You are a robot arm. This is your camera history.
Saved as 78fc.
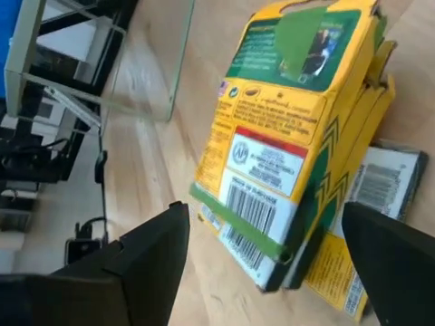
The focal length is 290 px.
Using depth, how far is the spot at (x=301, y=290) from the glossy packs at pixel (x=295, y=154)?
7 centimeters
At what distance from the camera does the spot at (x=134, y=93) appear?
43 centimeters
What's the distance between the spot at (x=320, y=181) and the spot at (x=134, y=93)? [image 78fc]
37 centimeters
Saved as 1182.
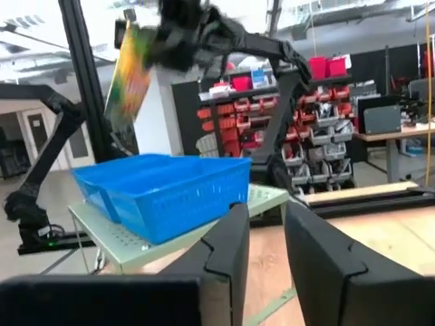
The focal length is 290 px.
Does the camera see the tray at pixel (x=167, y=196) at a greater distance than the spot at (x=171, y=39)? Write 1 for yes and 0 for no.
0
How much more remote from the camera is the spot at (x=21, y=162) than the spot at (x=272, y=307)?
465 centimeters
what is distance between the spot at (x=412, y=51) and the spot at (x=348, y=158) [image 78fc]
5 centimeters
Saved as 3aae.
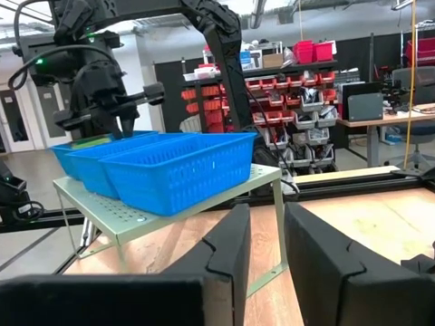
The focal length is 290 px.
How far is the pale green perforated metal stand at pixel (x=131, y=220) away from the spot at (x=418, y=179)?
62 centimeters
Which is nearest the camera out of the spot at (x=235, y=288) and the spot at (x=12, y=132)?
the spot at (x=235, y=288)
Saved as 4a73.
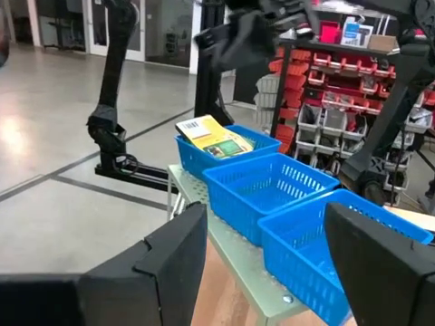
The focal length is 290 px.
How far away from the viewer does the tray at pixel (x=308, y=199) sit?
33 centimeters
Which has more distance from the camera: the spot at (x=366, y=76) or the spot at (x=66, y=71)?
the spot at (x=66, y=71)
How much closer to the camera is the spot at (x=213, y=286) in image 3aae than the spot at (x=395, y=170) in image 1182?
237 centimeters
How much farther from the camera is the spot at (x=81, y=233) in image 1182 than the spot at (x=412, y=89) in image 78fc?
64 centimeters
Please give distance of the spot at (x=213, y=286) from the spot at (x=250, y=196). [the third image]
66 centimeters
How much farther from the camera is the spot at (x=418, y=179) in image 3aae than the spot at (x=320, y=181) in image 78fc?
51 centimeters
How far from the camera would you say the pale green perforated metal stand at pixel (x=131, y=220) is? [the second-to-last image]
30 centimeters
